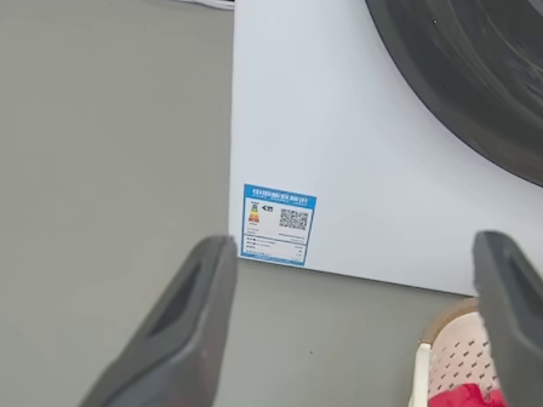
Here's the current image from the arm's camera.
What's the camera depth reading for the spot at pixel [324, 53] in centimetres?
=> 43.9 cm.
The spot at pixel [114, 205]: more than 50 cm from the lens or not?
=> Yes.
Which is nearer to us in this shot, the spot at pixel [382, 244] or the spot at pixel [78, 207]?
=> The spot at pixel [382, 244].
Guess how far the spot at pixel [297, 303] is from the lens. I need it in centimetres.
=> 63.9 cm.
How far do you reckon the spot at pixel [114, 205] is from the spot at pixel [198, 98] in centimetres?
=> 21.3 cm.
From where this photo was taken, how far away is the spot at pixel [198, 98] in centimetres?
=> 84.6 cm.
Are the camera and the spot at pixel [337, 361] separated by more than 30 cm?
=> Yes.
